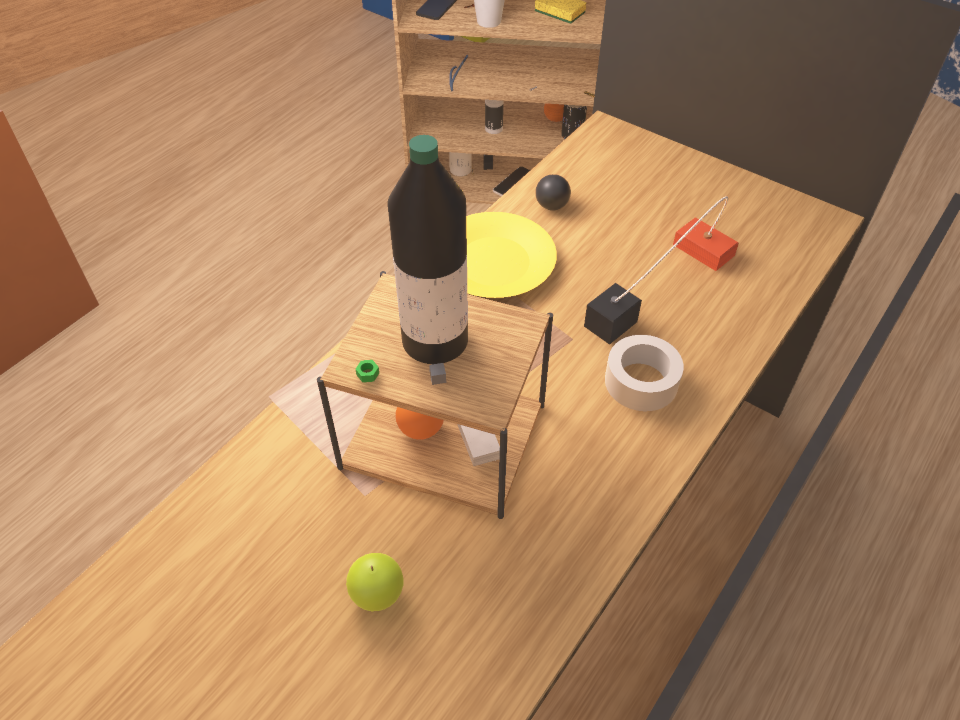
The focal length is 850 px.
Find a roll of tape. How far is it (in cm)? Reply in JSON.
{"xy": [650, 356], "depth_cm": 135.4}
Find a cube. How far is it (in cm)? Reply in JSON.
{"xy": [437, 373], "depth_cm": 106.8}
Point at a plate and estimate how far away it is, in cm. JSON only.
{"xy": [506, 254], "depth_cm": 153.0}
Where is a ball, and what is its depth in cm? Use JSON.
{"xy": [553, 192], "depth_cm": 156.3}
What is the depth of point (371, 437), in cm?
126.4
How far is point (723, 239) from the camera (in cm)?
151.0
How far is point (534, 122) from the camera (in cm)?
254.5
